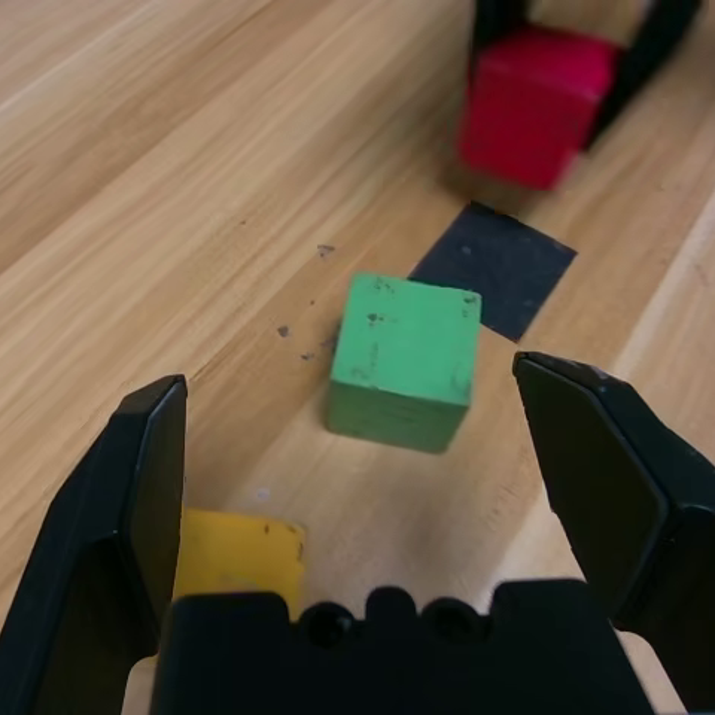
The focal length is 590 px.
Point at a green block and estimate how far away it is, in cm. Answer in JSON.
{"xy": [404, 364], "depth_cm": 16.8}
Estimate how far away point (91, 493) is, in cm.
8.2
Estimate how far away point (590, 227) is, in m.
0.235
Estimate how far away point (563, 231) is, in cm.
23.4
